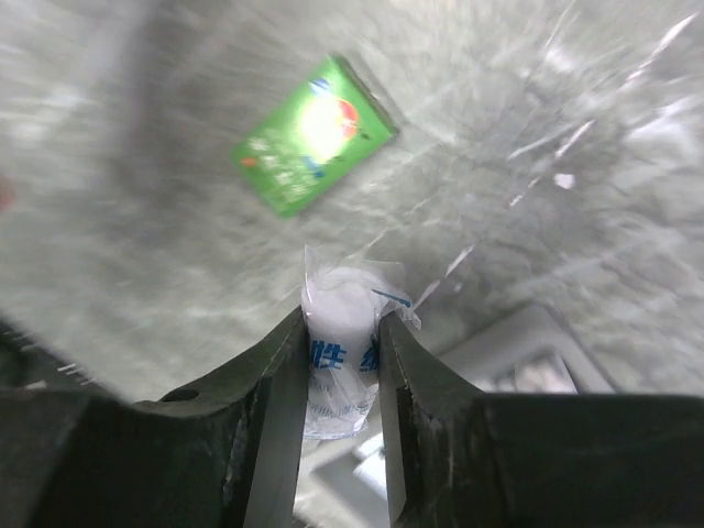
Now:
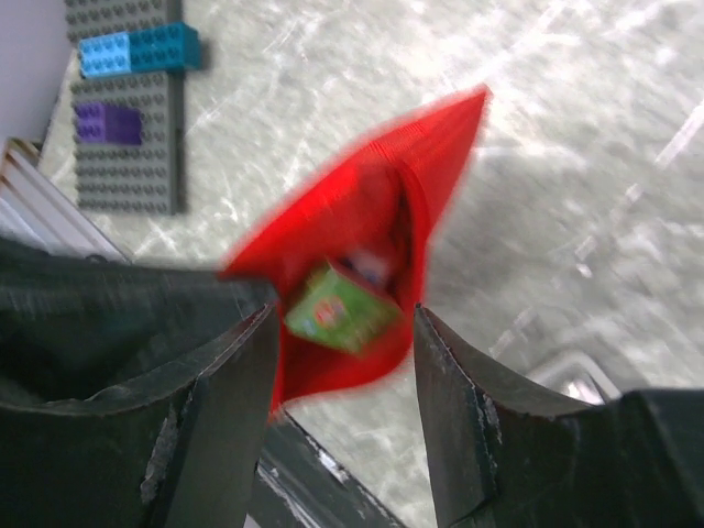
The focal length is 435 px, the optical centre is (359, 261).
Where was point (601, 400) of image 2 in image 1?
[572, 389]
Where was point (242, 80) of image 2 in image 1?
out of view
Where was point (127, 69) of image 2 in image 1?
out of view
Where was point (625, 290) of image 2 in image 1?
[626, 215]
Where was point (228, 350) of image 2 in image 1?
on the gripper
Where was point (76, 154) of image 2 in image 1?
out of view
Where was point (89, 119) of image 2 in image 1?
out of view
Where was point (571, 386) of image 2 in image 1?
[531, 372]
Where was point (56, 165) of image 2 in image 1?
out of view
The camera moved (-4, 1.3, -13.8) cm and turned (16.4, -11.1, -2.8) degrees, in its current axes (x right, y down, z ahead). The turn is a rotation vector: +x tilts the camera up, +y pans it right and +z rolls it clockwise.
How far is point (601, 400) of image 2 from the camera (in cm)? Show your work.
In image 1: (572, 389)
Lens distortion: small
With the camera's turn undone = (572, 389) rotated by (-16.4, 11.1, 2.8) degrees = (724, 590)
Disparity in y = 590 − 400 = 190 px
Pixels from centre = 590 − 261 = 329 px
Depth = (focal length × move down − pixels from centre × move ahead) ÷ disparity = (435 × 1.3 − 329 × (-13.8)) ÷ 190 = (565.5 − (-4540.2)) ÷ 190 = 5105.7 ÷ 190 = 26.9 cm
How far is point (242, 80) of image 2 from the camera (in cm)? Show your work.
In image 1: out of view, so can't triangulate
Estimated depth ≈ 37.0 cm
